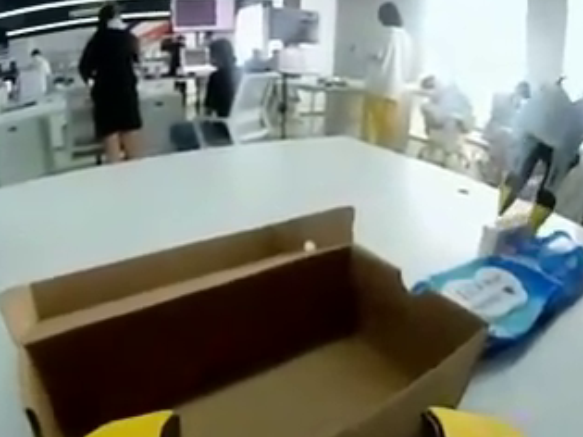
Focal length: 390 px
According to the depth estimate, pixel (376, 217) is 64 cm from the camera.
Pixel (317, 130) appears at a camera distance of 477 cm.
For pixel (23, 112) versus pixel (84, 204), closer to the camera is pixel (84, 204).
